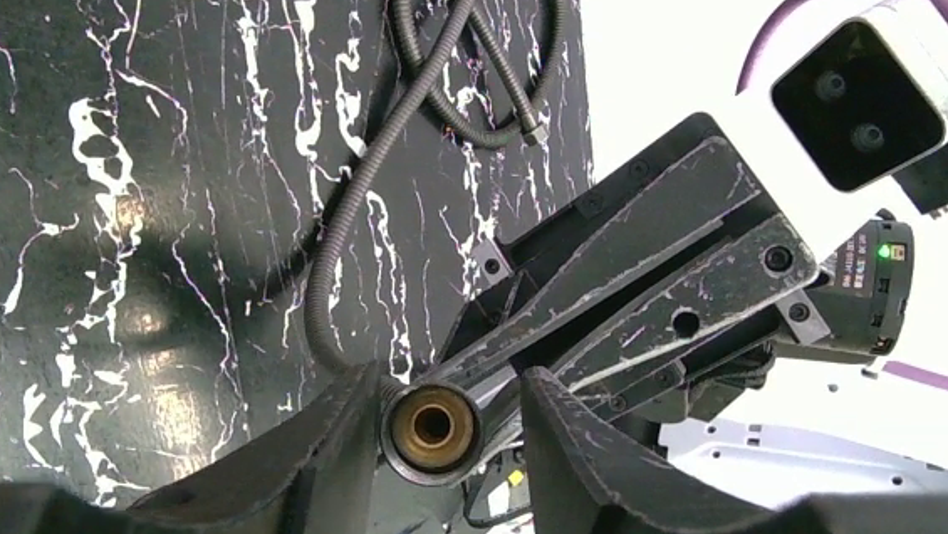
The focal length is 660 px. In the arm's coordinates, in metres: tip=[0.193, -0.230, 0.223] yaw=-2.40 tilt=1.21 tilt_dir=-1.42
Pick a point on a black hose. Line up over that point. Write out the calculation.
Black hose: at (427, 69)
Spot straight below the gripper: (25, 339)
Gap right in the image ≈ 0.247 m
Gap up in the image ≈ 0.184 m
Image right, in the arm's axes = (cos(yaw), sin(yaw)) = (cos(-2.40), sin(-2.40)) = (-0.737, -0.675)
Image up, in the arm's axes = (-sin(yaw), cos(yaw)) = (0.675, -0.737)
Move = gap right · image right + gap up · image up = 0.247 · (-0.737, -0.675) + 0.184 · (0.675, -0.737) = (-0.058, -0.302) m
Goal = tip + move = (0.193, -0.230) + (-0.058, -0.302) = (0.135, -0.532) m
Distance to move = √((-0.058)² + (-0.302)²) = 0.308 m
Lined up before moving (within 0.02 m)? 0.308 ≥ 0.02, so no
